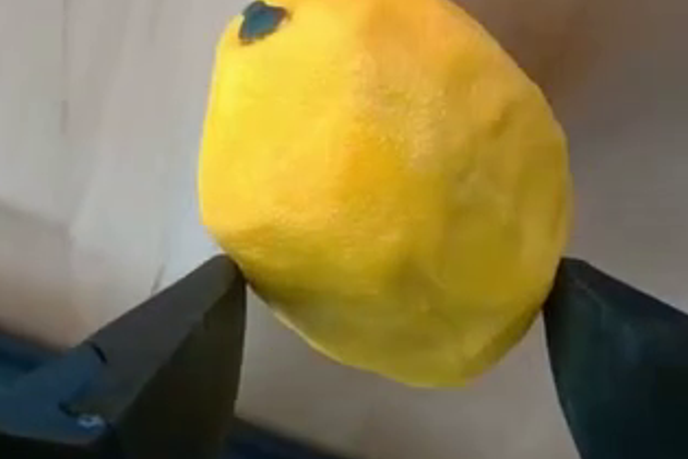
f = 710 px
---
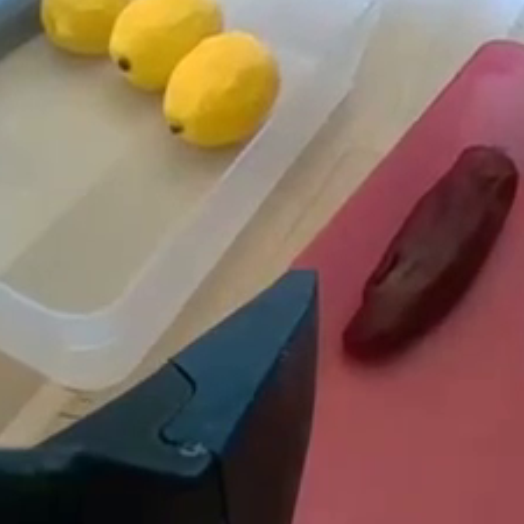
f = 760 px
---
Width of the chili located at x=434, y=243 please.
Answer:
1.6 in
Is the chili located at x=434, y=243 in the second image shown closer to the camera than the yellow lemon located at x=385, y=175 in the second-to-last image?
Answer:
no
